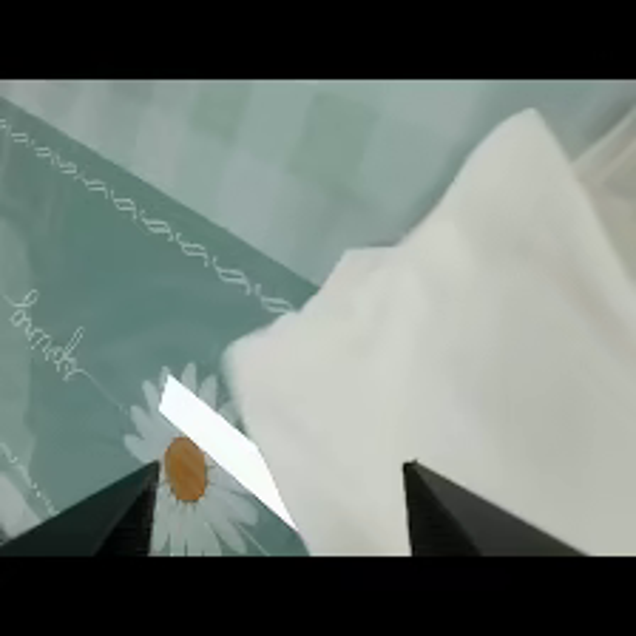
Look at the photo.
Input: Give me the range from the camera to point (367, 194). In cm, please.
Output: Approximately 31.7 cm.
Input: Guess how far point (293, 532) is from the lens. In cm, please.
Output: Approximately 34.7 cm.
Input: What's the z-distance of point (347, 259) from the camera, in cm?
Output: Approximately 32.4 cm.
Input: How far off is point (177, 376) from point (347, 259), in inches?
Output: Approximately 5.6 in.
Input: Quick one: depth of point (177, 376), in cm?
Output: Approximately 40.8 cm.
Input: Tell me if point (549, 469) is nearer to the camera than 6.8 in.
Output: No.
